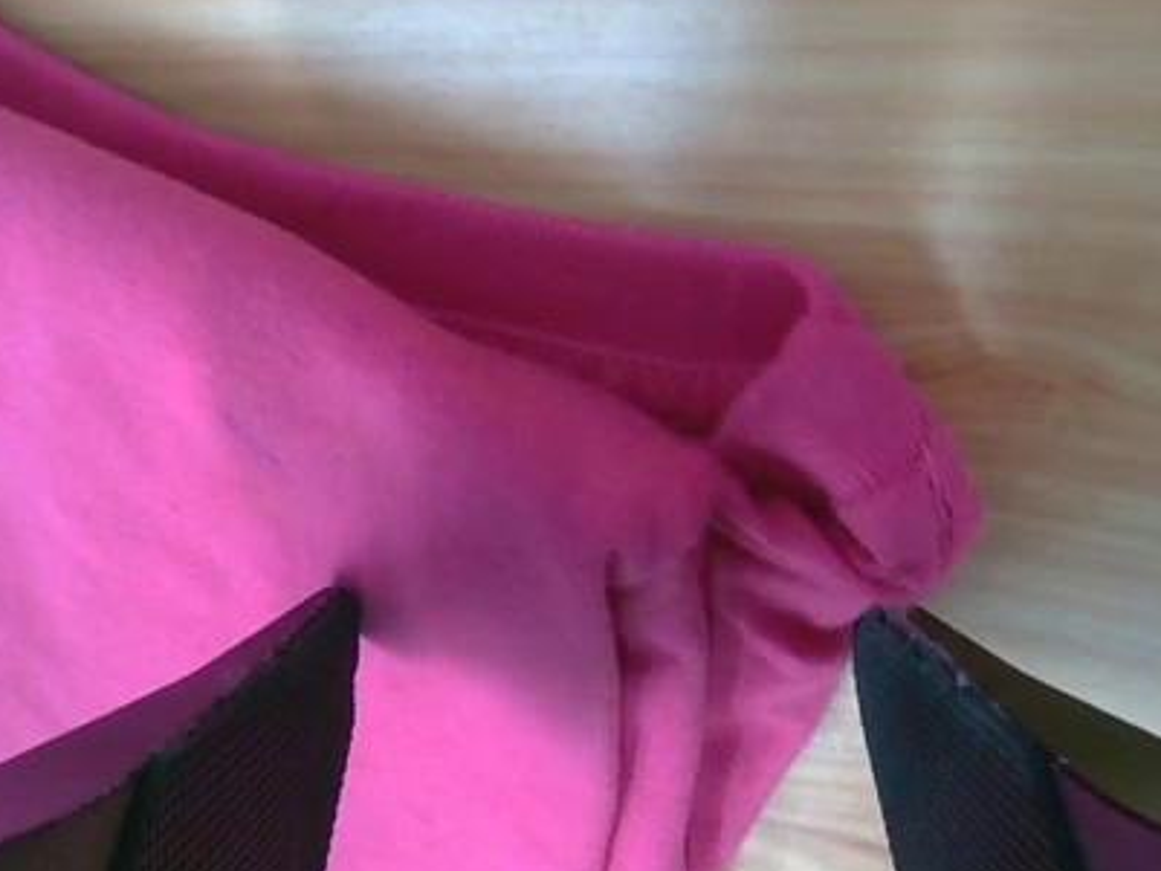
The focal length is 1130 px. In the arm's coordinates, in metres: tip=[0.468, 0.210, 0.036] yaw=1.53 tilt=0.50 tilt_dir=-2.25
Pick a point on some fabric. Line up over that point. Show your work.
Fabric: at (85, 377)
Where the gripper would land: (607, 619)
Offset right in the picture ≈ -0.064 m
Offset up in the picture ≈ 0.030 m
Picture right, in the arm's axes = (cos(yaw), sin(yaw)) = (cos(1.53), sin(1.53)) = (0.041, 0.999)
Picture up, in the arm's axes = (-sin(yaw), cos(yaw)) = (-0.999, 0.041)
Move = offset right · picture right + offset up · picture up = -0.064 · (0.041, 0.999) + 0.030 · (-0.999, 0.041) = (-0.033, -0.063) m
New position = tip + move = (0.468, 0.210) + (-0.033, -0.063) = (0.435, 0.147) m
Distance to move = √((-0.033)² + (-0.063)²) = 0.071 m
Lined up before the move (within 0.02 m)? 0.071 ≥ 0.02, so no
